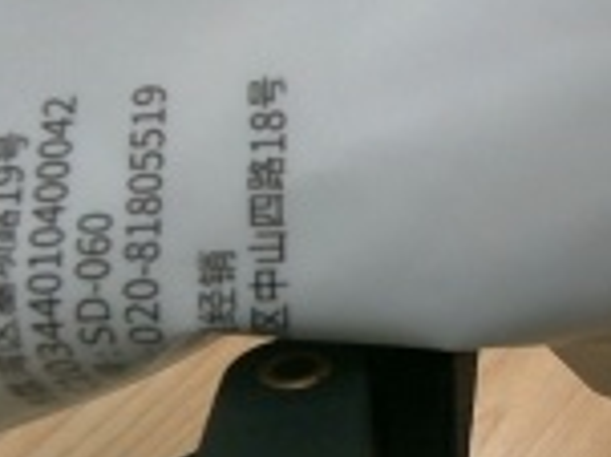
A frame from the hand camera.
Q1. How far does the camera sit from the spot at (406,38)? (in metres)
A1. About 0.057 metres.

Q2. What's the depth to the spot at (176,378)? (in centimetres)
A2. About 27.1 centimetres.

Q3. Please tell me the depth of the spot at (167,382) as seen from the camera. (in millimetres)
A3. About 270 millimetres.

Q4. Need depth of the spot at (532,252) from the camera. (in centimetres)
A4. About 6.0 centimetres.

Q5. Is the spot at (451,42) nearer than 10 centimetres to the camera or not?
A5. Yes.

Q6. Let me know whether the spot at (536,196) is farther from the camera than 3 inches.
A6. No.

